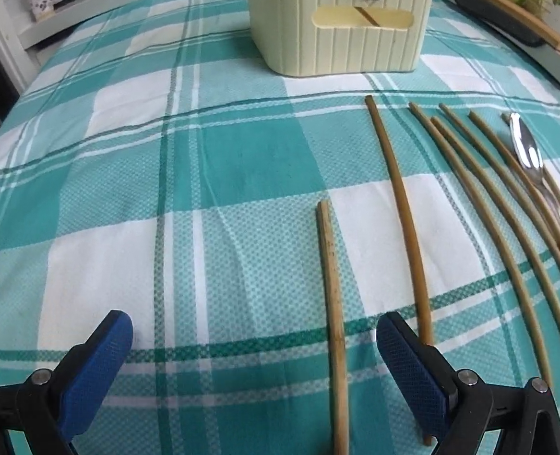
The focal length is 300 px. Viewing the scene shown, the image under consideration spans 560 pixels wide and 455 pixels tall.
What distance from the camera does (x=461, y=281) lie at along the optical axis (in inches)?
5.17

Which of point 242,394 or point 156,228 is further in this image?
point 156,228

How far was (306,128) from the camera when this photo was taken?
7.56 inches

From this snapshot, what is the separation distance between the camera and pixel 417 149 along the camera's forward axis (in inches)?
7.17

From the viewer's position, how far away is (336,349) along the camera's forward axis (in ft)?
0.38

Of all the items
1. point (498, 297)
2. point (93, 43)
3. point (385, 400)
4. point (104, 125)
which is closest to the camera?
point (385, 400)

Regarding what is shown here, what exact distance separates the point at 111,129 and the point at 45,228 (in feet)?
0.32

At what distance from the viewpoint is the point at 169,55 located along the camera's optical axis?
26.6cm

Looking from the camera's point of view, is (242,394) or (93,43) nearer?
(242,394)

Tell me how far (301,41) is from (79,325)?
24.4 cm

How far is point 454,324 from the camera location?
0.397 feet

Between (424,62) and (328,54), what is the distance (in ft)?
0.43

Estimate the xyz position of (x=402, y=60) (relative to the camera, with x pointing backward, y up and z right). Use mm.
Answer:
(-229, 155, 118)

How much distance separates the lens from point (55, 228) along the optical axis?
0.15m

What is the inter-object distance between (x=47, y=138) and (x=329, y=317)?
10.84 inches

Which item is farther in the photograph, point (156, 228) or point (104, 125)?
point (104, 125)

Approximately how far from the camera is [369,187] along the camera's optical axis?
0.540 ft

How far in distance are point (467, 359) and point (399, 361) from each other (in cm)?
5.5

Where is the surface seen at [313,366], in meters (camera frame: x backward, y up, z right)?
(-0.115, -0.058, 0.015)

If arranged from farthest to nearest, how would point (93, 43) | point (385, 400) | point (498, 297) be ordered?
point (93, 43), point (498, 297), point (385, 400)

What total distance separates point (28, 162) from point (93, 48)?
25.5 cm

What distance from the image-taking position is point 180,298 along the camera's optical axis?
0.428ft

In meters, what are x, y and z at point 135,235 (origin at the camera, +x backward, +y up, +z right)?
(-0.149, -0.004, -0.079)
